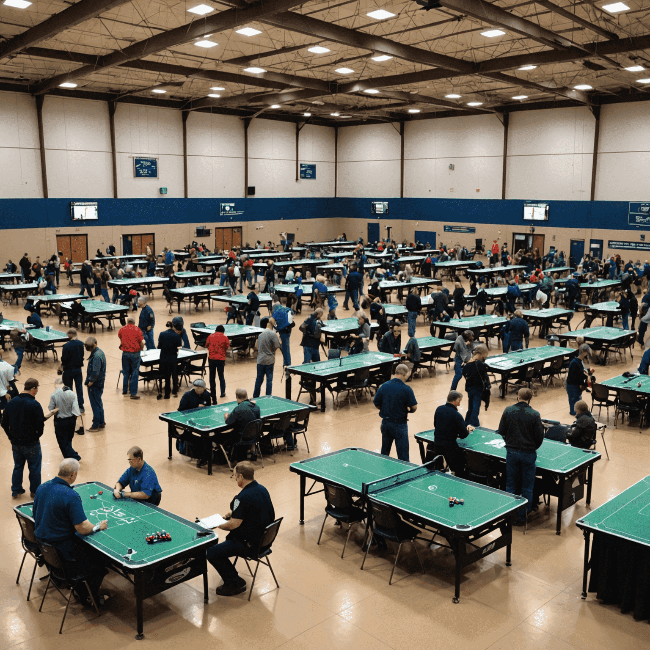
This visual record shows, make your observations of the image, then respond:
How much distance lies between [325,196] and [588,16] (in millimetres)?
27869

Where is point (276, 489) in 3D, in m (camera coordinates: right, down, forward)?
(-0.66, 2.27, 8.82)

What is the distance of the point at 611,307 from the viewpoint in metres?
19.3

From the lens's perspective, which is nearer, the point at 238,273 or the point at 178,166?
the point at 238,273

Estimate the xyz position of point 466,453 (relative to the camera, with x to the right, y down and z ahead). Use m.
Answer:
(1.81, 1.64, 8.21)

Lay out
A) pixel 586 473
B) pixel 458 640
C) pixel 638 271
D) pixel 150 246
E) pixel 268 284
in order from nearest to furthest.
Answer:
pixel 458 640 → pixel 586 473 → pixel 268 284 → pixel 638 271 → pixel 150 246

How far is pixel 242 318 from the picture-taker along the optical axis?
19.3m

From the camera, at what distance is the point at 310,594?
634cm

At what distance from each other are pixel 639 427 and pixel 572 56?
1358cm

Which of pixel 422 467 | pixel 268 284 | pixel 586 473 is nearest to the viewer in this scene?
pixel 422 467

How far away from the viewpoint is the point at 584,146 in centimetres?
3297

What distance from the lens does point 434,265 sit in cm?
2964

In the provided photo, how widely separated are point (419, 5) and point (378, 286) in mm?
8510

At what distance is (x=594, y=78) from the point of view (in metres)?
27.7

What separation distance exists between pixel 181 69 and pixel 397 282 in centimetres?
1173

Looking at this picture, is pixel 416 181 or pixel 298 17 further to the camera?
pixel 416 181

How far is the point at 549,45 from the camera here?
1909 centimetres

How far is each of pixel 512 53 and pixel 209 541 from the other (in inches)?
877

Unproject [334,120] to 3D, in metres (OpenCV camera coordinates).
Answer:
(0.65, -13.98, 43.88)

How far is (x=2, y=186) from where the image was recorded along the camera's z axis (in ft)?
98.8

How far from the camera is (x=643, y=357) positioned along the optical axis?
12.9m

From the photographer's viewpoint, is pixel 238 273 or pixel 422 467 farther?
pixel 238 273

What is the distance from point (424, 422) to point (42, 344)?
372 inches
